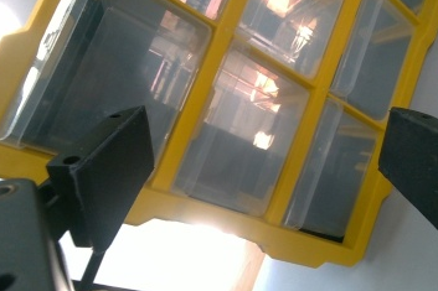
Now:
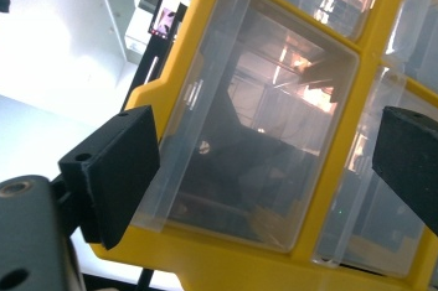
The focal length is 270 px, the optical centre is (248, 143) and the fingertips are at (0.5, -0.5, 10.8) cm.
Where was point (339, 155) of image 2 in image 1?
[194, 108]
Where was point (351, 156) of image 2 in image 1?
[206, 110]
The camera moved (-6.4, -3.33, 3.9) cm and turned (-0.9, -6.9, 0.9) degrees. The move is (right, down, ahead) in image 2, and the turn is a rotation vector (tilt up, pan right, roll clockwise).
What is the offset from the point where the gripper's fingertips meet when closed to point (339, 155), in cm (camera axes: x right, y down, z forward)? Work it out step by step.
Same point in image 1: (194, 108)
Lens distortion: small
Without the rotation = (194, 108) rotated by (0.9, 6.9, -0.9) degrees = (227, 105)
Parallax in x = 227 − 339 = -112 px
Pixels from centre = 227 − 248 = -21 px
Depth = (focal length × move right − pixels from centre × move ahead) / parallax = (270 × (-6.4) − (-21) × 3.9) / (-112) = (-1728 − (-81.9)) / (-112) = -1646.1 / (-112) = 14.7 cm
Right of the camera = (x − centre x) × depth / focal length = (339 − 248) × 14.7 / 270 = 5.0 cm
Down from the camera = (y − centre y) × depth / focal length = (155 − 143) × 14.7 / 270 = 0.7 cm
From the fingertips = (right, down, depth) − fingertips = (5.0, 0.7, 14.7) − (0.5, -0.5, 10.8) = (4.5, 1.2, 3.9) cm
Is that point where the fingertips would close? no
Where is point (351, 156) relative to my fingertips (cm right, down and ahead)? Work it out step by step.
Same point in image 1: (206, 110)
Lens distortion: small
Without the rotation = (206, 110) rotated by (0.9, 6.9, -0.9) degrees = (238, 106)
Parallax in x = 238 − 351 = -113 px
Pixels from centre = 238 − 248 = -10 px
Depth = (focal length × move right − pixels from centre × move ahead) / parallax = (270 × (-6.4) − (-10) × 3.9) / (-113) = (-1728 − (-39)) / (-113) = -1689 / (-113) = 14.9 cm
Right of the camera = (x − centre x) × depth / focal length = (351 − 248) × 14.9 / 270 = 5.7 cm
Down from the camera = (y − centre y) × depth / focal length = (156 − 143) × 14.9 / 270 = 0.7 cm
From the fingertips = (right, down, depth) − fingertips = (5.7, 0.7, 14.9) − (0.5, -0.5, 10.8) = (5.2, 1.2, 4.1) cm
Is that point where the fingertips would close? no
